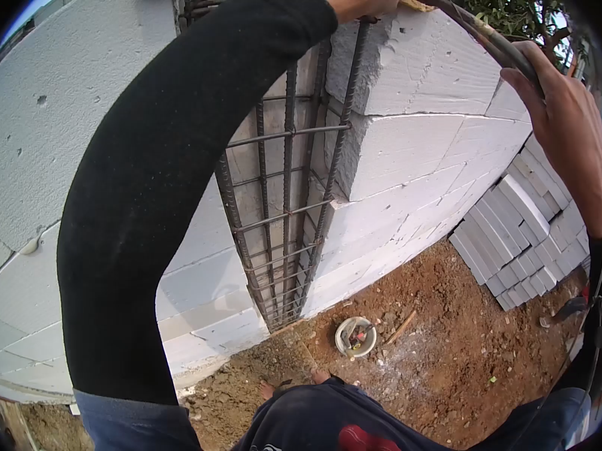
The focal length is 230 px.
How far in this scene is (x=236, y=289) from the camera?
20.50 inches

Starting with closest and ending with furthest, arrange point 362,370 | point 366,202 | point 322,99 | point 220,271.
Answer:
point 322,99, point 220,271, point 366,202, point 362,370

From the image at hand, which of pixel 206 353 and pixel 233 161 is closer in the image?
pixel 233 161

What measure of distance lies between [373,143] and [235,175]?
24.2cm

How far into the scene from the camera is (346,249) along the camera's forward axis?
68.4cm

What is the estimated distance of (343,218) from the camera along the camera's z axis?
1.667 feet

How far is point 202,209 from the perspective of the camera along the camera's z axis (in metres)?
0.285

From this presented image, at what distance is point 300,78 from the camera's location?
30.1 centimetres

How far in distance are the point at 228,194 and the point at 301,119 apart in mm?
184

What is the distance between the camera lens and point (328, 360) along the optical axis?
1.261 meters

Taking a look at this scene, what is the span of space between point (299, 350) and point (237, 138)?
1299 mm

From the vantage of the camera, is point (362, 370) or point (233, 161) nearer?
point (233, 161)

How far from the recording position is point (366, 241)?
0.723m

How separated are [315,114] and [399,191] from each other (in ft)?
1.004

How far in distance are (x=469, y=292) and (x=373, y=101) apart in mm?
1873

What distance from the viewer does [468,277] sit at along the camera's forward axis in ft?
5.012

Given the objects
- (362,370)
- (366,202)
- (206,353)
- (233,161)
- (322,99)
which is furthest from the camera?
(362,370)

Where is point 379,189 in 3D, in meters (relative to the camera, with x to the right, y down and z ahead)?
(0.172, -0.080, 0.483)

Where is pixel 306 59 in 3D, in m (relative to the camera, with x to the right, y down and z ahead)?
(0.010, -0.245, 0.277)

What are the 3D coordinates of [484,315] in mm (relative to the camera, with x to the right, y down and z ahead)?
(1477, 693, 1305)

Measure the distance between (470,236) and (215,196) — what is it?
6.382 feet

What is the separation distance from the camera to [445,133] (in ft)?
1.374
